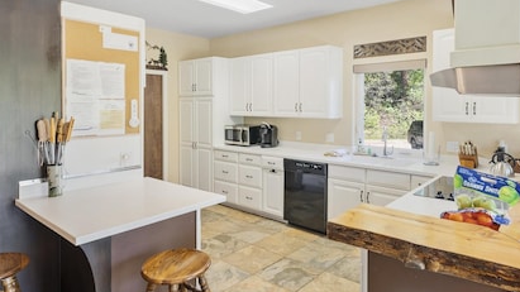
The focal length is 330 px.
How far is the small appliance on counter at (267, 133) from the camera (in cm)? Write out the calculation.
Opposite edges: (268, 123), (268, 147)
Physical size ≈ 35.9 cm
Size in pixels = 147 − 123 = 24 px
Depth = focal length × physical size / size in pixels = 330 × 35.9 / 24 = 493.6 cm
